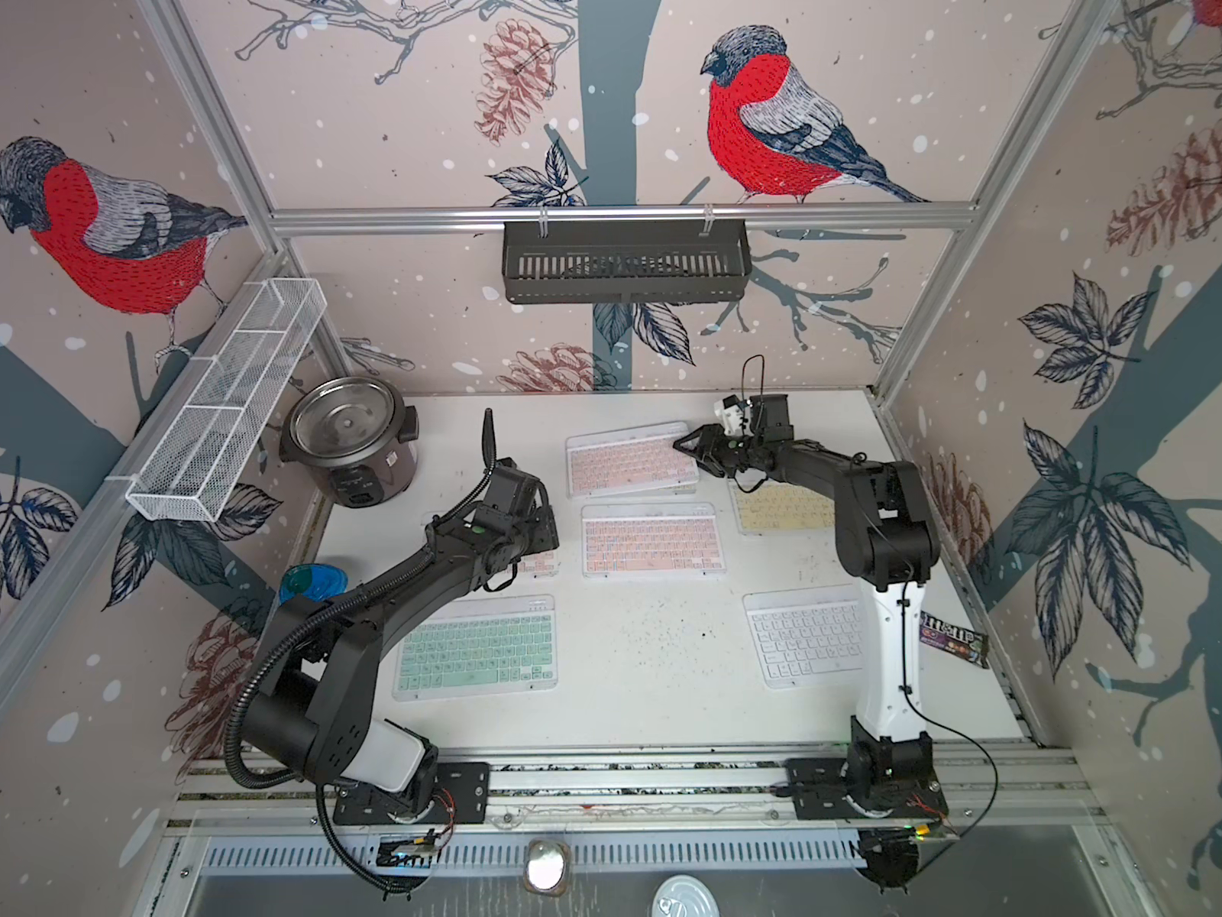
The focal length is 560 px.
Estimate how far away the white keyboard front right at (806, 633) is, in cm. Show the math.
Endpoints: (798, 586), (815, 680)
Actual size: about 15.1 cm
Apparent size = sqrt((815 - 798)^2 + (680 - 586)^2) = 96 px
Distance = focal length * actual size / apparent size = 560 * 15.1 / 96 = 88.1 cm
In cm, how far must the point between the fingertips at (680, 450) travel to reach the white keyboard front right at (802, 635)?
38.4
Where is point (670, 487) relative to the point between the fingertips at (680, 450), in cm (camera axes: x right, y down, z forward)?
-2.0, 7.0, -1.4
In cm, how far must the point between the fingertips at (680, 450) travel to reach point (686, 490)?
7.9
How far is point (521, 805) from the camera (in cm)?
73.9
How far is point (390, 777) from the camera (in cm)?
60.5
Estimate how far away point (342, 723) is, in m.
0.438
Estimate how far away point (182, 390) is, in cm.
73.8
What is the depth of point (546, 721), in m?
0.836
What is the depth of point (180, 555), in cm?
77.1
